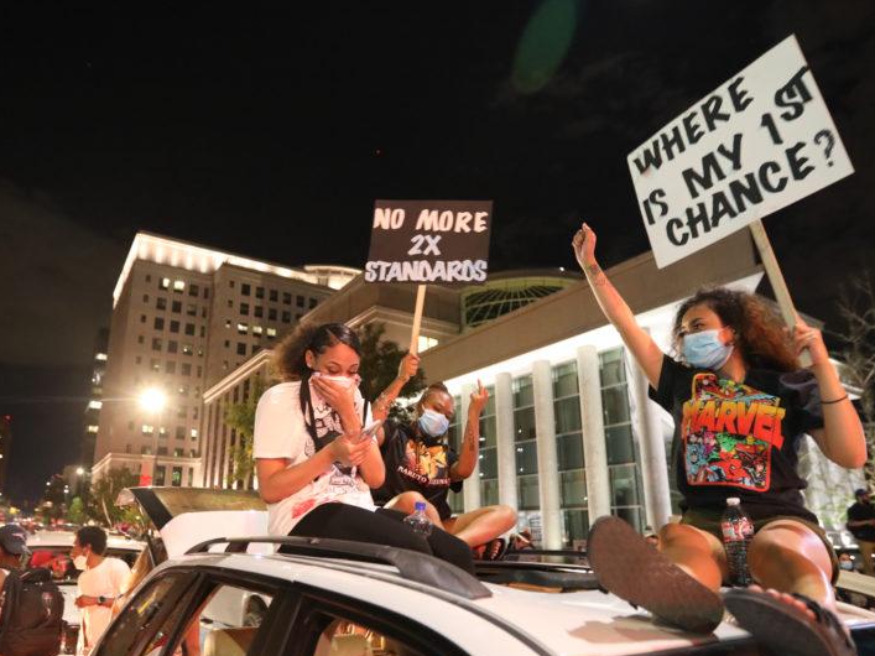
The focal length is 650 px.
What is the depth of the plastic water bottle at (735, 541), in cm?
226.6
